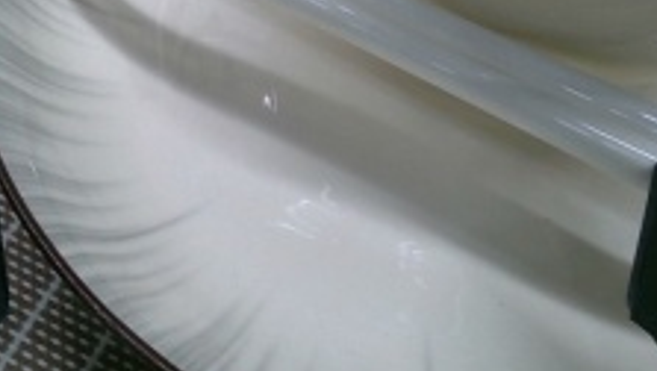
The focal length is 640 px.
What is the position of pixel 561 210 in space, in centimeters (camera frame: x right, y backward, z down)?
(4.3, -12.7, 0.4)

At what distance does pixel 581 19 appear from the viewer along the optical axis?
9.4cm

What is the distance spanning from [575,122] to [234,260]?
0.183ft

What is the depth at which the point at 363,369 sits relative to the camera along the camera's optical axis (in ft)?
0.33

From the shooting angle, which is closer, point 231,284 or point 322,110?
point 231,284

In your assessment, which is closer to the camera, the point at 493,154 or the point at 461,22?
the point at 461,22

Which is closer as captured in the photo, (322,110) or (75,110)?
(75,110)

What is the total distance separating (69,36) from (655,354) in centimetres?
11.5

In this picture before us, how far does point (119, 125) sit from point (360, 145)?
1.81 inches

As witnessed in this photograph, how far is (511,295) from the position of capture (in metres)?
0.12

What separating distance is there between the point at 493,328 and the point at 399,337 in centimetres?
1.7

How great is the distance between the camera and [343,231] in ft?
0.38

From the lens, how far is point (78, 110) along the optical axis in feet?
0.35

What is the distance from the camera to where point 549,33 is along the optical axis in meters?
0.10

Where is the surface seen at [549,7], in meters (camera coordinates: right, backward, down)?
(0.031, -0.094, -0.026)

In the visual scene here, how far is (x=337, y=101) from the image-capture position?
12.9cm

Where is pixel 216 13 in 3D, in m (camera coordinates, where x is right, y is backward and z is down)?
(-0.024, -0.134, -0.037)

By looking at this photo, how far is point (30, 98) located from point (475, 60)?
71 millimetres

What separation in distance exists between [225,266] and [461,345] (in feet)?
0.13

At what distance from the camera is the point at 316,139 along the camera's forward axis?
0.406 feet

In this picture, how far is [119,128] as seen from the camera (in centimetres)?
11.2
